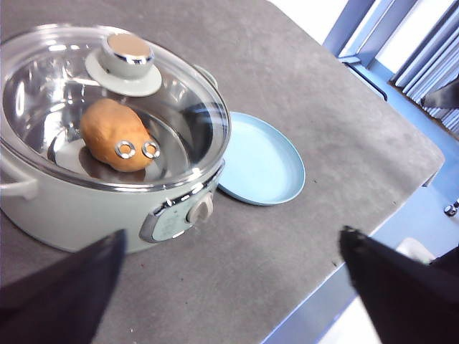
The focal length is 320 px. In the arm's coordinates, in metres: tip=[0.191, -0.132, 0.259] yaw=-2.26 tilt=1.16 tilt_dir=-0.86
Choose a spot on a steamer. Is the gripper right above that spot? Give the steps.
Steamer: pixel (101, 208)
Where the gripper would land: below the picture
Offset right in the picture ≈ -0.068 m
Offset up in the picture ≈ 0.098 m
Picture right, in the arm's axes = (cos(yaw), sin(yaw)) = (cos(-2.26), sin(-2.26)) = (-0.636, -0.772)
Picture up, in the arm's axes = (-sin(yaw), cos(yaw)) = (0.772, -0.636)
Move = offset right * picture right + offset up * picture up = -0.068 * (-0.636, -0.772) + 0.098 * (0.772, -0.636) = (0.119, -0.010) m
Target = tip + move = (0.191, -0.132) + (0.119, -0.010) = (0.310, -0.142) m
Distance to move = sqrt(0.119^2 + (-0.010)^2) = 0.119 m
Lined up (within 0.02 m)? 0.119 >= 0.02, so no
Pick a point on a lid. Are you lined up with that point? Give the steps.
Lid: pixel (43, 86)
Where the gripper would land: below the picture
Offset right in the picture ≈ -0.168 m
Offset up in the picture ≈ 0.246 m
Picture right, in the arm's axes = (cos(yaw), sin(yaw)) = (cos(-2.26), sin(-2.26)) = (-0.636, -0.772)
Picture up, in the arm's axes = (-sin(yaw), cos(yaw)) = (0.772, -0.636)
Move = offset right * picture right + offset up * picture up = -0.168 * (-0.636, -0.772) + 0.246 * (0.772, -0.636) = (0.297, -0.027) m
Target = tip + move = (0.191, -0.132) + (0.297, -0.027) = (0.488, -0.159) m
Distance to move = sqrt(0.297^2 + (-0.027)^2) = 0.298 m
Lined up (within 0.02 m)? 0.298 >= 0.02, so no
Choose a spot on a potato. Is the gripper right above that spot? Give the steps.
Potato: pixel (108, 129)
Where the gripper would land: below the picture
Offset right in the picture ≈ -0.090 m
Offset up in the picture ≈ 0.212 m
Picture right, in the arm's axes = (cos(yaw), sin(yaw)) = (cos(-2.26), sin(-2.26)) = (-0.636, -0.772)
Picture up, in the arm's axes = (-sin(yaw), cos(yaw)) = (0.772, -0.636)
Move = offset right * picture right + offset up * picture up = -0.090 * (-0.636, -0.772) + 0.212 * (0.772, -0.636) = (0.221, -0.065) m
Target = tip + move = (0.191, -0.132) + (0.221, -0.065) = (0.412, -0.197) m
Distance to move = sqrt(0.221^2 + (-0.065)^2) = 0.230 m
Lined up (within 0.02 m)? 0.230 >= 0.02, so no
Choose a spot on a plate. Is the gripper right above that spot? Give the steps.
Plate: pixel (262, 161)
Where the gripper would land: below the picture
Offset right in the picture ≈ 0.145 m
Offset up in the picture ≈ 0.336 m
Picture right, in the arm's axes = (cos(yaw), sin(yaw)) = (cos(-2.26), sin(-2.26)) = (-0.636, -0.772)
Picture up, in the arm's axes = (-sin(yaw), cos(yaw)) = (0.772, -0.636)
Move = offset right * picture right + offset up * picture up = 0.145 * (-0.636, -0.772) + 0.336 * (0.772, -0.636) = (0.167, -0.326) m
Target = tip + move = (0.191, -0.132) + (0.167, -0.326) = (0.358, -0.458) m
Distance to move = sqrt(0.167^2 + (-0.326)^2) = 0.366 m
Lined up (within 0.02 m)? 0.366 >= 0.02, so no
